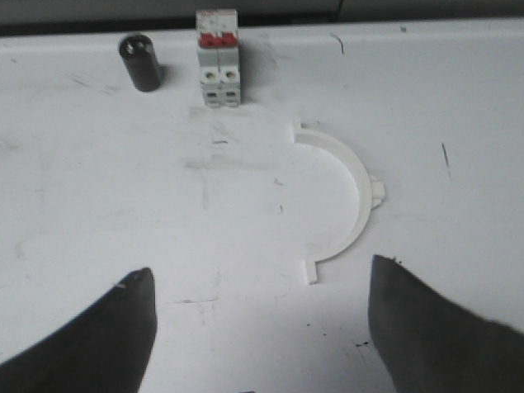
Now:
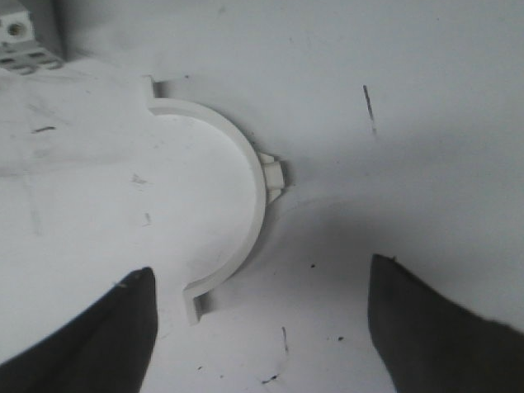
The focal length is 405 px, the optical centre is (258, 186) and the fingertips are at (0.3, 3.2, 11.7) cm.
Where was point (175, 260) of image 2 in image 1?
[297, 240]
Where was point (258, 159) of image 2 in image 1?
[367, 177]
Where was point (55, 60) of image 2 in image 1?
[236, 101]
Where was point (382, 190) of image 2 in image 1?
[454, 215]
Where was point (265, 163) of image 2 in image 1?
[373, 181]
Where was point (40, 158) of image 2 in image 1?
[214, 159]
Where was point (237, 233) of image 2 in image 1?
[343, 228]
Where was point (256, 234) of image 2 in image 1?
[359, 229]
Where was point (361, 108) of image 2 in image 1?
[440, 158]
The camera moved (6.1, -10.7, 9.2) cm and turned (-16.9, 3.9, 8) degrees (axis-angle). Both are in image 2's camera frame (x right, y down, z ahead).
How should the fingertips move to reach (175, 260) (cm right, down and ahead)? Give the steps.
Same point in image 1: (297, 240)
Lens distortion: small
With the camera's turn undone = (297, 240) rotated by (16.9, -3.9, -8) degrees = (268, 116)
Shift in y = 116 - 260 = -144 px
Pixels from centre = 116 - 186 = -70 px
Depth = (focal length * move down - pixels from centre * move ahead) / shift = (405 * (-10.7) - (-70) * 9.2) / (-144) = (-4333.5 - (-644)) / (-144) = -3689.5 / (-144) = 25.6 cm
Right of the camera = (x - centre x) * depth / focal length = (175 - 258) * 25.6 / 405 = -5.2 cm
Down from the camera = (y - centre y) * depth / focal length = (260 - 186) * 25.6 / 405 = 4.7 cm
Offset = (right, down, depth) - fingertips = (-5.2, 4.7, 25.6) - (0.3, 3.2, 11.7) = (-5.5, 1.5, 13.9) cm
Would closing now pinch that exact spot? no
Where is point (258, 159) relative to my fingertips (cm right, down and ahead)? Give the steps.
Same point in image 1: (367, 177)
Lens distortion: small
With the camera's turn undone = (367, 177) rotated by (16.9, -3.9, -8) degrees = (332, 40)
Shift in y = 40 - 159 = -119 px
Pixels from centre = 40 - 186 = -146 px
Depth = (focal length * move down - pixels from centre * move ahead) / shift = (405 * (-10.7) - (-146) * 9.2) / (-119) = (-4333.5 - (-1343.2)) / (-119) = -2990.3 / (-119) = 25.1 cm
Right of the camera = (x - centre x) * depth / focal length = (258 - 258) * 25.1 / 405 = 0.0 cm
Down from the camera = (y - centre y) * depth / focal length = (159 - 186) * 25.1 / 405 = -1.7 cm
Offset = (right, down, depth) - fingertips = (0.0, -1.7, 25.1) - (0.3, 3.2, 11.7) = (-0.3, -4.9, 13.4) cm
Would closing now pinch that exact spot? no
